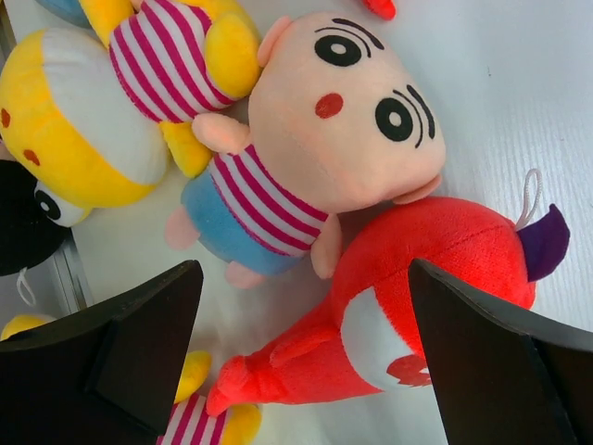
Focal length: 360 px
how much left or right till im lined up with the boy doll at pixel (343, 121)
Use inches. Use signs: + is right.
+0.7
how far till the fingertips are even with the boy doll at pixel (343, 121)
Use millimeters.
69
